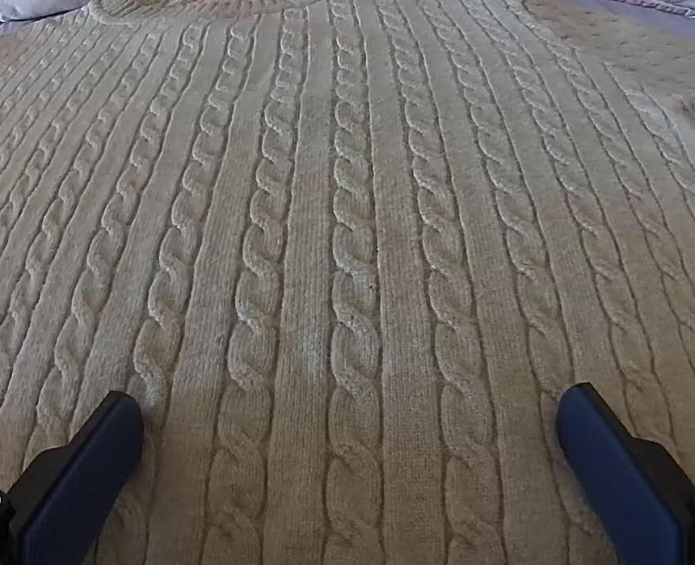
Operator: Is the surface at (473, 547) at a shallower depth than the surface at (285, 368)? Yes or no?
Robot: Yes.
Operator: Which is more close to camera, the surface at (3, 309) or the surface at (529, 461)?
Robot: The surface at (529, 461).
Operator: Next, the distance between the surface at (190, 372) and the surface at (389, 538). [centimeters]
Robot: 6.4 cm.
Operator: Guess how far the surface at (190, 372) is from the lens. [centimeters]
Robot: 12.2 cm.
